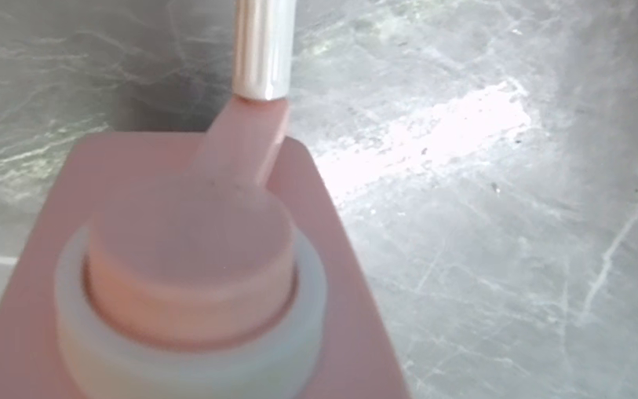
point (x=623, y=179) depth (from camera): 0.182 metres
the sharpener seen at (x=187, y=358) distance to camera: 0.062 metres
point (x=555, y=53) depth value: 0.158 metres
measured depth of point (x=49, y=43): 0.127 metres
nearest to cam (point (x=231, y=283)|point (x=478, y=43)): point (x=231, y=283)
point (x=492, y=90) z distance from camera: 0.160 metres
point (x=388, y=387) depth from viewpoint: 0.074 metres
